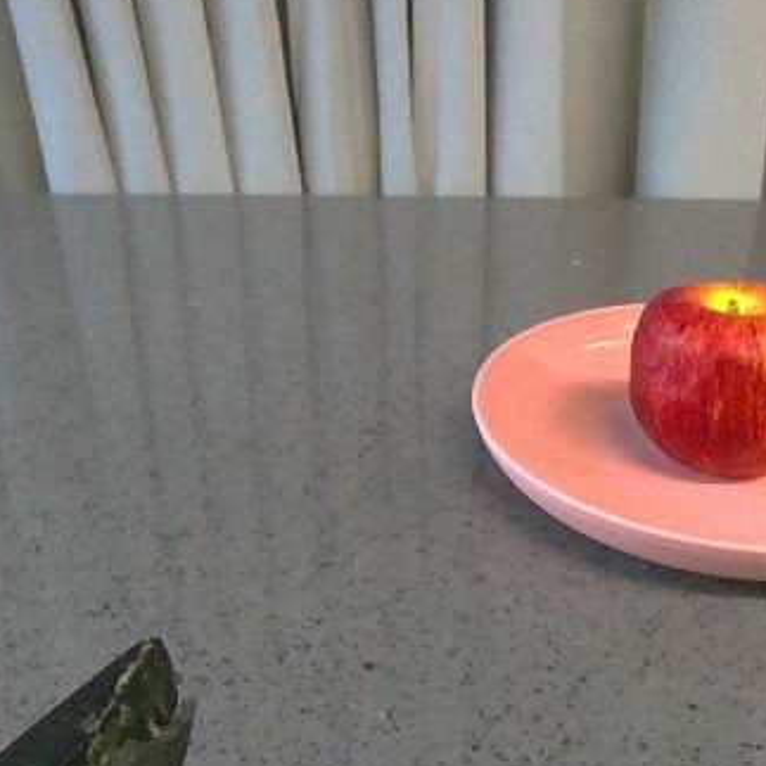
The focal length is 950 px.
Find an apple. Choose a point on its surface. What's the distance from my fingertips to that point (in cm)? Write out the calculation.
Where the fingertips would meet: pixel (554, 652), depth ≈ 10.2 cm
Apple: pixel (726, 354), depth ≈ 31.5 cm
Forward = object depth - fingertip depth = 31.5 - 10.2 = 21.3 cm
Right of the fingertips ≈ 7.6 cm
Down from the fingertips ≈ -5.4 cm
Distance = √(forward² + right² + down²) = √(21.3² + 7.6² + (-5.4)²) = 23.3 cm
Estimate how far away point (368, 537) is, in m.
0.327
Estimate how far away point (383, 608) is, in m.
0.293
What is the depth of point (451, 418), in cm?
40.3
